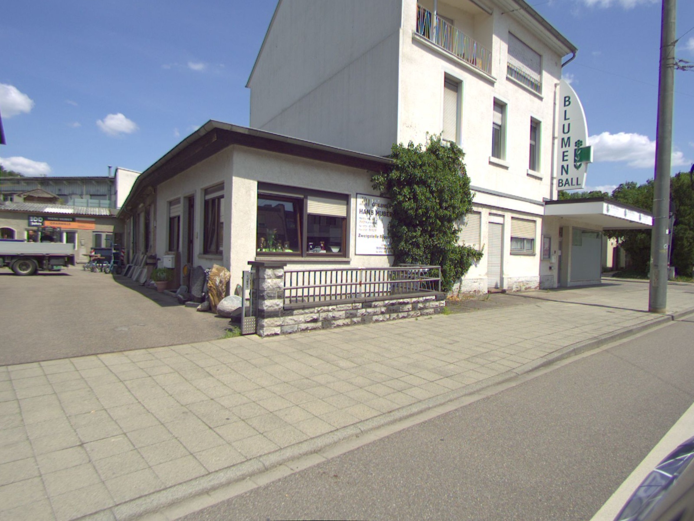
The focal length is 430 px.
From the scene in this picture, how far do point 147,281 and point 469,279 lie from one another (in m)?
10.2

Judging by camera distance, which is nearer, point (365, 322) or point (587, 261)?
point (365, 322)

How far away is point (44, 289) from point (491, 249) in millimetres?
13854

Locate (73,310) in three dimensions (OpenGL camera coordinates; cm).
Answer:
(-502, -89, -764)

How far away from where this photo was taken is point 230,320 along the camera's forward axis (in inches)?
296

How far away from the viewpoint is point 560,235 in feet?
64.1

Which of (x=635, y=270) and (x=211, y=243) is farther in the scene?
(x=635, y=270)

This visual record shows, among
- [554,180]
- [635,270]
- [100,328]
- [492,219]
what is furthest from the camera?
[635,270]

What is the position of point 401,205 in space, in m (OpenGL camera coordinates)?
(1.39, 1.39, -11.25)

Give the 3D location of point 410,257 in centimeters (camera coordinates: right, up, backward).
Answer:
(166, 7, -1155)

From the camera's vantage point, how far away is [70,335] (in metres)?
5.87

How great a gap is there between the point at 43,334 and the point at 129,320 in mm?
1451

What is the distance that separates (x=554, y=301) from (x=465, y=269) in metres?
2.89

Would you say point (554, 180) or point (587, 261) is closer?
point (554, 180)

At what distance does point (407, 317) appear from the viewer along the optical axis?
906 cm

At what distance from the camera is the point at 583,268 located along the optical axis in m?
21.7

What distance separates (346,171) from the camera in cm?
1044

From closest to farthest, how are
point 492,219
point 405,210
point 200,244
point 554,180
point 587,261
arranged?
point 200,244 → point 405,210 → point 492,219 → point 554,180 → point 587,261

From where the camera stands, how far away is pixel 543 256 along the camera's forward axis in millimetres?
18303

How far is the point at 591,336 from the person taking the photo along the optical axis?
26.7 feet

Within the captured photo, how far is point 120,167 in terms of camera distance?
34.8 m

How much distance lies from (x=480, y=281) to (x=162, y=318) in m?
10.8

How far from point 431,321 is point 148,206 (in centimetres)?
1295
